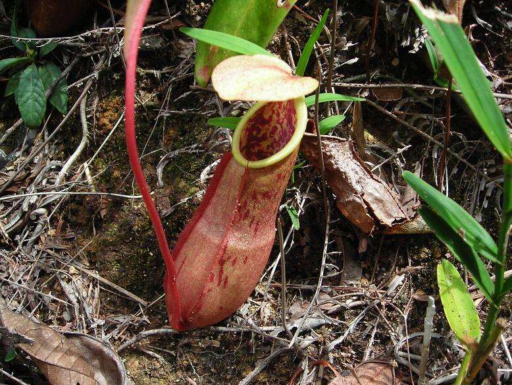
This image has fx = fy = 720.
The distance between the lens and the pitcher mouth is 36.4 cm.
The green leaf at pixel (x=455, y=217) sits 29.6 cm from the camera.
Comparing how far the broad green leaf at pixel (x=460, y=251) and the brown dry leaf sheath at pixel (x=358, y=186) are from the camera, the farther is the brown dry leaf sheath.
